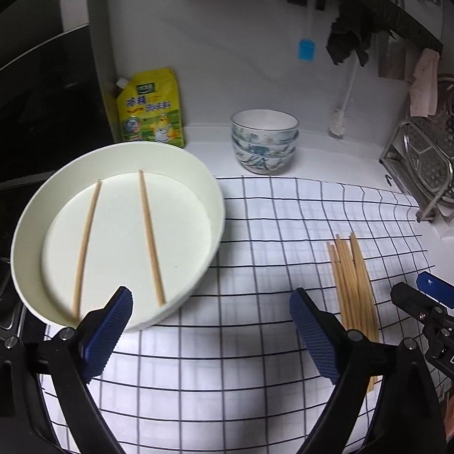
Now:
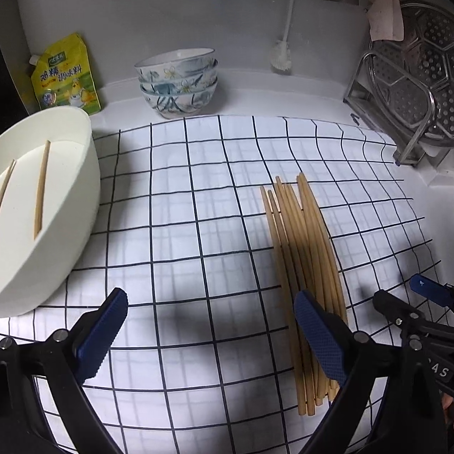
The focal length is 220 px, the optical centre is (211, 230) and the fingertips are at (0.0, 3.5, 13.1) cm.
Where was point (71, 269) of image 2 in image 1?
[190, 295]
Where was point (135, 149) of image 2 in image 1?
[230, 197]
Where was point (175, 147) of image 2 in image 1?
[264, 202]
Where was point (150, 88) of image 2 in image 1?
[246, 146]
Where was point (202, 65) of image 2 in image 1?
[290, 136]
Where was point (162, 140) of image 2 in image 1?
[253, 193]
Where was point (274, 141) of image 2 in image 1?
[334, 203]
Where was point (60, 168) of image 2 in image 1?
[166, 204]
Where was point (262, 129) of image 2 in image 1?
[326, 193]
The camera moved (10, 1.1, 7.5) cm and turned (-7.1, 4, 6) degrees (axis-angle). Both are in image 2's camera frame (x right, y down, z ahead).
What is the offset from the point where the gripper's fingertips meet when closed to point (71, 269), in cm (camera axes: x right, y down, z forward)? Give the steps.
In image 1: (190, 295)
Lens distortion: too large to triangulate
Estimated depth ~ 18.1 cm
Right of the camera ~ -13.7 cm
Down from the camera ~ 3.8 cm
From the fingertips = (right, down, depth) - fingertips = (-13.7, 3.8, 18.1) - (0.0, 3.5, 13.1) = (-13.7, 0.3, 5.0) cm
Between the fingers? no
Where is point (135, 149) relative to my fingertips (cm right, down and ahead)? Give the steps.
In image 1: (230, 197)
Lens distortion: too large to triangulate
Estimated depth ~ 26.6 cm
Right of the camera ~ -10.2 cm
Down from the camera ~ -10.8 cm
From the fingertips = (right, down, depth) - fingertips = (-10.2, -10.8, 26.6) - (0.0, 3.5, 13.1) = (-10.2, -14.3, 13.5) cm
Between the fingers? no
